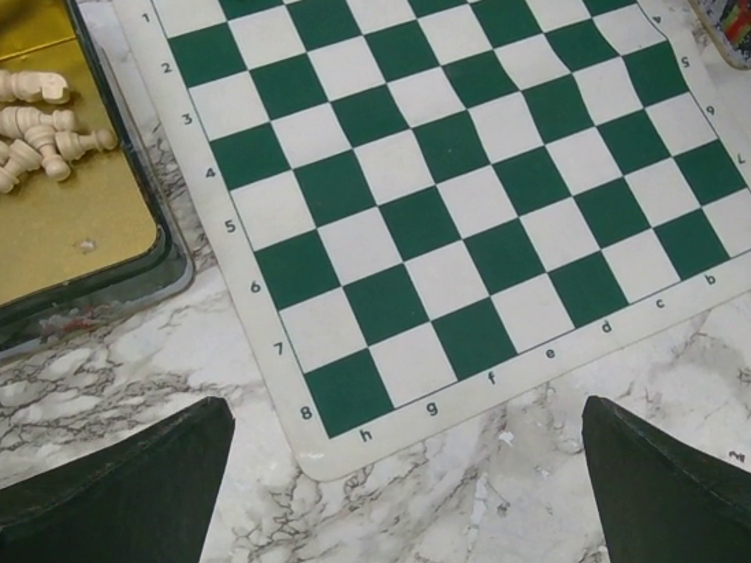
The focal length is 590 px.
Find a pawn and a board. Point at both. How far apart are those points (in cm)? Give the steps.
Pawn: at (38, 135), depth ≈ 31.0 cm
Board: at (486, 194), depth ≈ 35.0 cm
Gap across the image ≈ 24.1 cm
Depth gap = 35.0 - 31.0 = 4.0 cm
Total distance = √(gap across the image² + depth gap²) = √(24.1² + 4.0²) = 24.4 cm
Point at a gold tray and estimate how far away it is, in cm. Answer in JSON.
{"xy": [51, 232], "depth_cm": 31.4}
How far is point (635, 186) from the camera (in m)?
0.363
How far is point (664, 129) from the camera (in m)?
0.376
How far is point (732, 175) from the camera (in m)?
0.373
